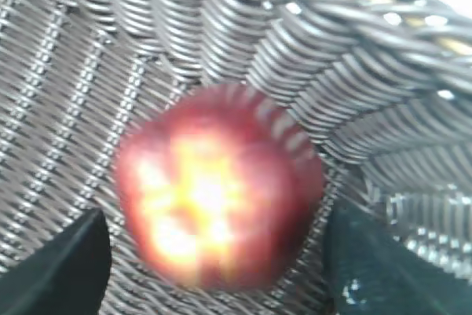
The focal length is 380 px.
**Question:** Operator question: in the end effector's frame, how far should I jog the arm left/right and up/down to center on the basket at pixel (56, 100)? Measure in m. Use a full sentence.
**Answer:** To line the gripper up with the basket at pixel (56, 100) in its own frame, it should move 0.077 m to the left and 0.021 m up.

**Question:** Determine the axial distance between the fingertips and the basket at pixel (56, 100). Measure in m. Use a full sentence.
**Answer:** Counting only the direction the gripper points, the basket at pixel (56, 100) is ahead of the jaw tips by 0.085 m.

